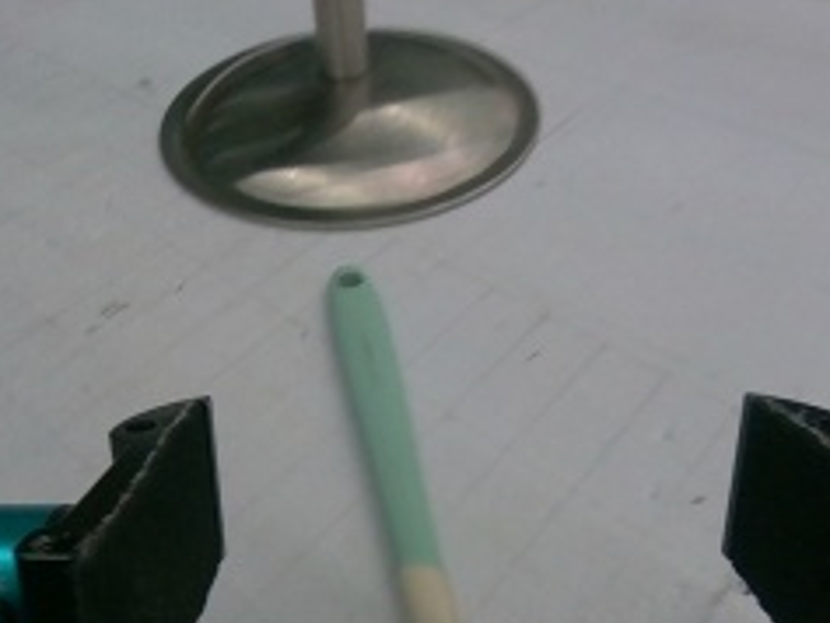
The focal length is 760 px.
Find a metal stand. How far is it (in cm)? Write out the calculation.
Pixel: (348, 127)
Edge pixels: (169, 112), (537, 112)
Apparent size = 537 − 169 = 368 px
Actual size ≈ 14.6 cm
Depth = focal length × actual size ÷ apparent size = 760 × 14.6 ÷ 368 = 30.2 cm
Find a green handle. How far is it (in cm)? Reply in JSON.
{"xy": [355, 313], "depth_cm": 22.6}
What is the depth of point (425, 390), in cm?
20.6
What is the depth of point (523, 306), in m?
0.225
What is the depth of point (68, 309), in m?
0.233
